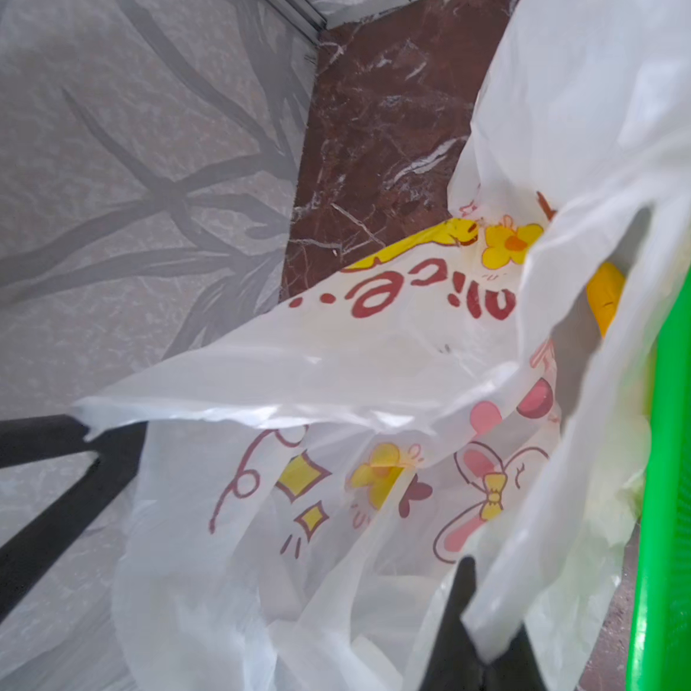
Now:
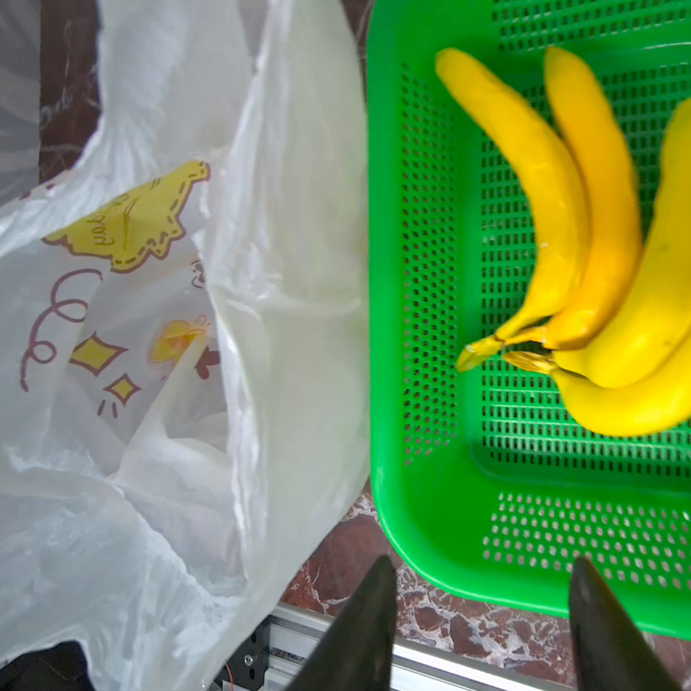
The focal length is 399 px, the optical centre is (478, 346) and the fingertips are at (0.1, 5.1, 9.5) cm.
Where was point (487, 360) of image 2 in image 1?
out of view
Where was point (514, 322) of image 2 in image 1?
out of view
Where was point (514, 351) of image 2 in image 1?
out of view
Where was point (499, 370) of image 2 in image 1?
out of view
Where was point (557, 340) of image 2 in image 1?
out of view
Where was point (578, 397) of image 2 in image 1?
out of view
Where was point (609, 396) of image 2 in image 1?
out of view
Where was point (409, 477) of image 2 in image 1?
[664, 681]
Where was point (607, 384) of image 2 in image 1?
out of view
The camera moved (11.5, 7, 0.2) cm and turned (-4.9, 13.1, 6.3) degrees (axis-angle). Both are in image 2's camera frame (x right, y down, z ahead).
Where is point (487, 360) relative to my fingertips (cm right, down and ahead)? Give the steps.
Match in image 1: out of view, so can't triangulate
Estimated depth ≈ 32.4 cm
Right of the camera = (x − centre x) × depth / focal length = (487 − 478) × 32.4 / 399 = 0.7 cm
Down from the camera = (y − centre y) × depth / focal length = (360 − 346) × 32.4 / 399 = 1.1 cm
Offset = (right, down, depth) − fingertips = (0.7, 1.1, 32.4) − (0.1, 5.1, 9.5) = (0.6, -4.0, 22.9) cm
Between the fingers? no
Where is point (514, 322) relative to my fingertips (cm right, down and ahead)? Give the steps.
Match in image 1: out of view, so can't triangulate
Estimated depth ≈ 27.4 cm
Right of the camera ≈ 2.5 cm
Down from the camera ≈ -1.5 cm
Offset = (right, down, depth) − fingertips = (2.5, -1.5, 27.4) − (0.1, 5.1, 9.5) = (2.4, -6.6, 17.9) cm
Between the fingers? no
